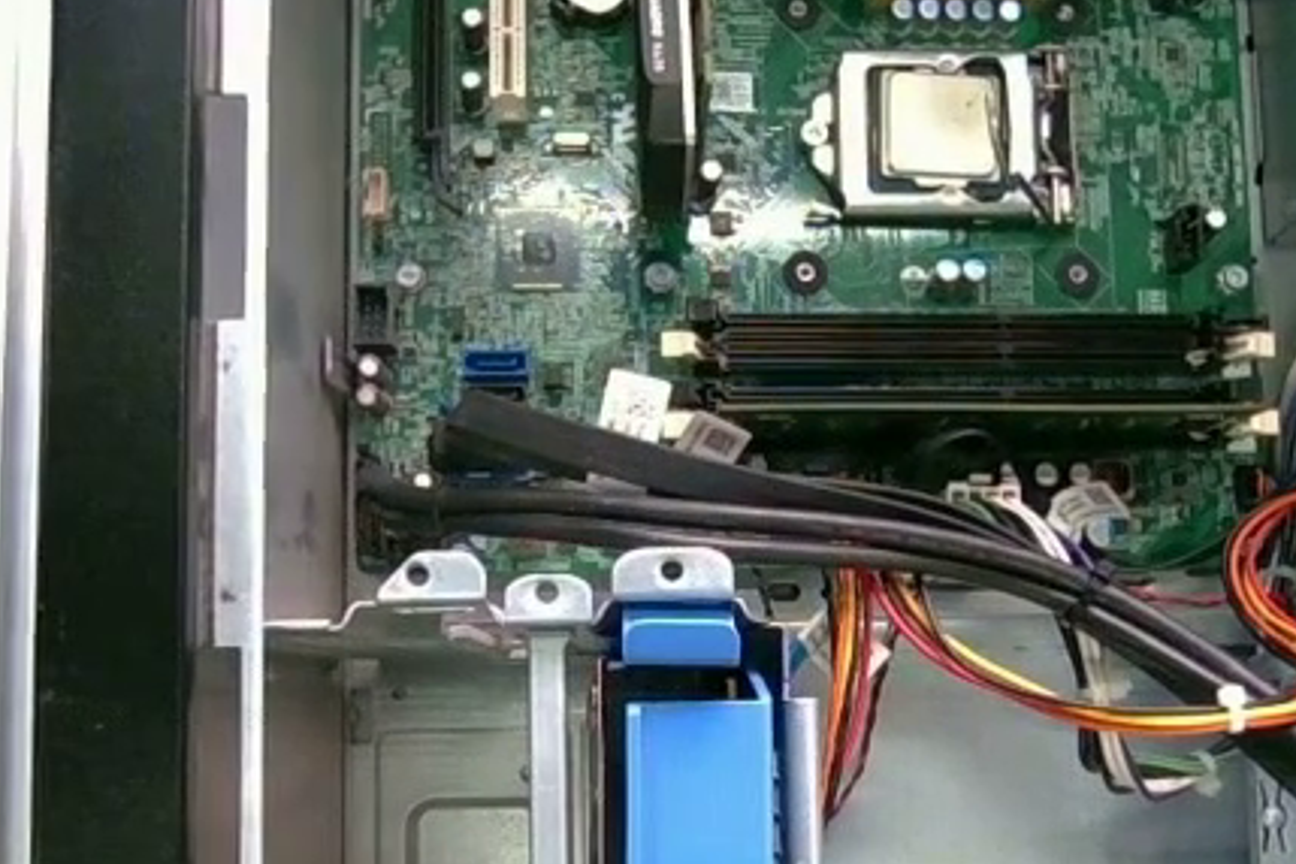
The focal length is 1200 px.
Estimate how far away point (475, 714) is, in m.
0.319
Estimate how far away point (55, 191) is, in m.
0.155
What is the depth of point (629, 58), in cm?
32.3
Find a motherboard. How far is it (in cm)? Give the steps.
Position in the image: (799, 164)
Edges: (354, 209), (1249, 209)
Apparent span = 1249 - 354 = 895 px
Actual span ≈ 24.4 cm
Distance from the camera = focal length · actual span / apparent span = 1200 · 24.4 / 895 = 32.7 cm
